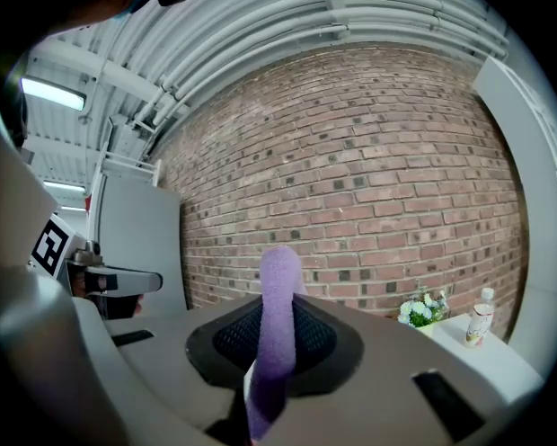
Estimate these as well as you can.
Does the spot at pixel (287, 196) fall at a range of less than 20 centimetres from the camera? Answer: no
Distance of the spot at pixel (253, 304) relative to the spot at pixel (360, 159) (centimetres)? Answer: around 60.8 centimetres
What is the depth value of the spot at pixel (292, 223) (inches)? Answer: around 22.2 inches
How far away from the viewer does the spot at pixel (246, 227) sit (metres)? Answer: around 0.655 metres
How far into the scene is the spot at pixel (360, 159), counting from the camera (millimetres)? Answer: around 472 millimetres
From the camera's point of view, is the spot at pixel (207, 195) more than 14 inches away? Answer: yes
